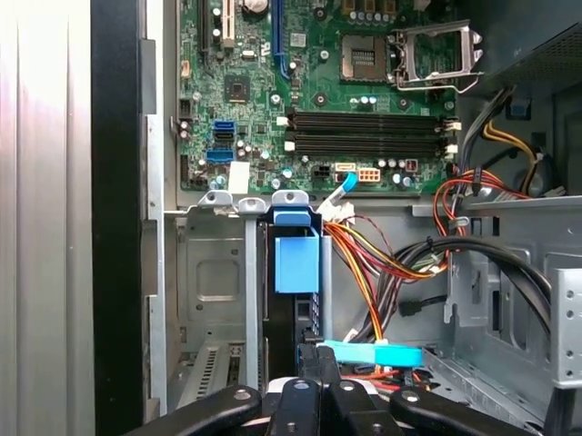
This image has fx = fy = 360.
Input: Please compute the straight-line distance between pixel [341, 350] and pixel [494, 102].
(A) 0.269 metres (B) 0.384 metres
Output: (A) 0.269 metres
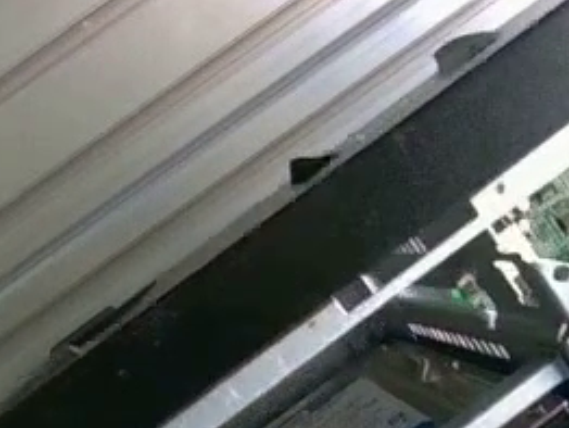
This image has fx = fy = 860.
Input: Please compute the straight-line distance between pixel [3, 342] and pixel [207, 216].
(A) 0.092 metres (B) 0.157 metres
Output: (A) 0.092 metres
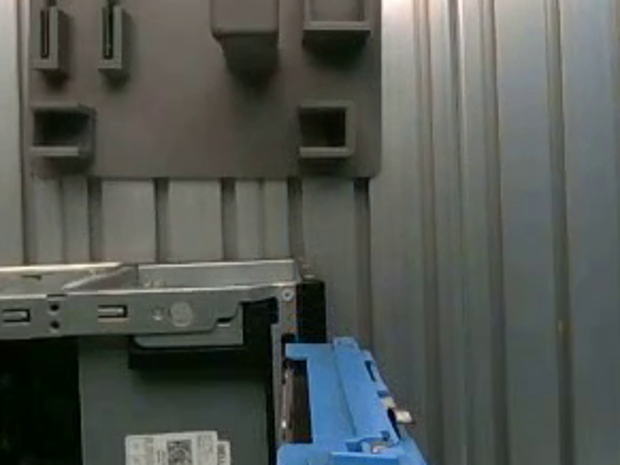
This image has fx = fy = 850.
Input: Please compute the straight-line distance between pixel [416, 316] and pixel [414, 129].
(A) 0.052 metres (B) 0.112 metres (C) 0.024 metres
Output: (B) 0.112 metres
